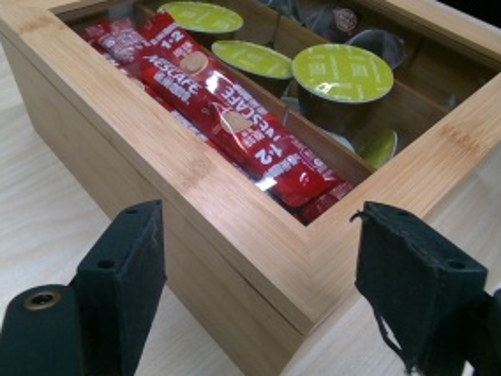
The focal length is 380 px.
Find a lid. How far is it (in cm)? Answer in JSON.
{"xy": [341, 71], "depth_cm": 20.0}
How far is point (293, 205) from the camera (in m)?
0.157
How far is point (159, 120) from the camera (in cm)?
15.4
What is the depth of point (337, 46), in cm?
21.6
